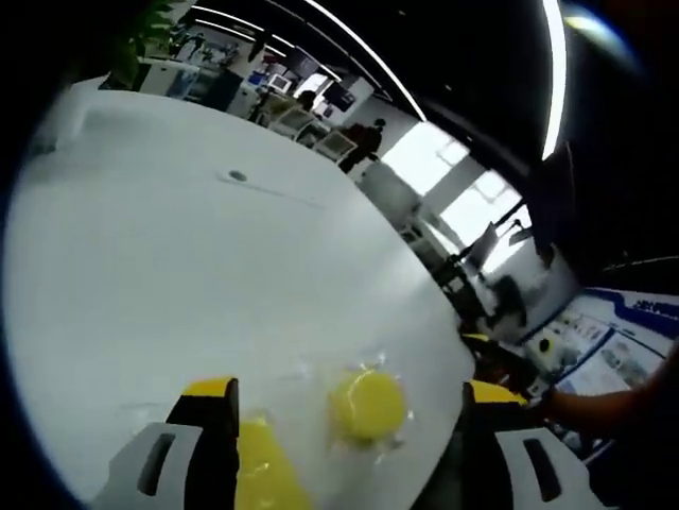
What margin of depth does the surface at (375,114) have over the surface at (300,400)?
a. 485 cm
b. 301 cm
a

how much further back is the round block at (365,404) compared to the surface at (226,407)
a. 55 cm
b. 11 cm
c. 19 cm
d. 33 cm
b

How far is the surface at (262,316) from where the picture was taken?
a. 15 cm
b. 23 cm
b

